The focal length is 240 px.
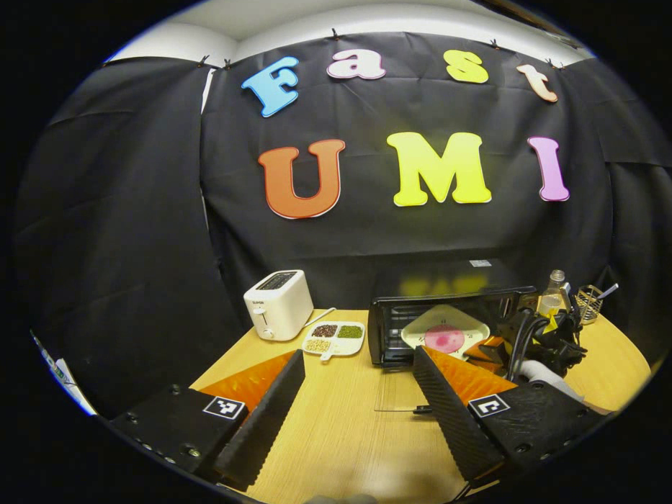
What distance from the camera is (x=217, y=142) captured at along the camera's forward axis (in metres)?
0.649

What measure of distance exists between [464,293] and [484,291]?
35 millimetres

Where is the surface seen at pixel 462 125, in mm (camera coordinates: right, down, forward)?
(387, -460, 545)

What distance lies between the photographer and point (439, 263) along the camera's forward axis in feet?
1.601

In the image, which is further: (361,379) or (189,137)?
(189,137)

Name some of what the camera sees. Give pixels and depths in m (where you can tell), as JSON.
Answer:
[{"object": "white toaster", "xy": [276, 312], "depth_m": 0.483}, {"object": "wire holder", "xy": [590, 300]}, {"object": "clear bottle", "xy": [554, 294]}, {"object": "divided snack dish", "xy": [334, 338], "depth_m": 0.499}, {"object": "black electric oven", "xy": [449, 297], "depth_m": 0.324}]

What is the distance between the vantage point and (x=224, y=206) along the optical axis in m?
0.697

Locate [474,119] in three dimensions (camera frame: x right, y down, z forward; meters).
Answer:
(0.433, -0.492, 0.527)

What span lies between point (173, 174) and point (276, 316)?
0.574m

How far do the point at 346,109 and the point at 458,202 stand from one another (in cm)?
48.8

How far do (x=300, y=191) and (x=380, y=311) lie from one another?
0.487 metres

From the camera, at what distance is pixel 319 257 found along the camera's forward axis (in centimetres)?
69.9

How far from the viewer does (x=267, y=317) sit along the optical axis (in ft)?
1.589

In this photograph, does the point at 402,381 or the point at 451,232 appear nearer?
the point at 402,381

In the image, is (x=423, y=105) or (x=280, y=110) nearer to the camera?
(x=423, y=105)

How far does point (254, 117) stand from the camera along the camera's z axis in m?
0.645

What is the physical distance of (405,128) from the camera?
59.0cm

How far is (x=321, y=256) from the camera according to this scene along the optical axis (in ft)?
2.287
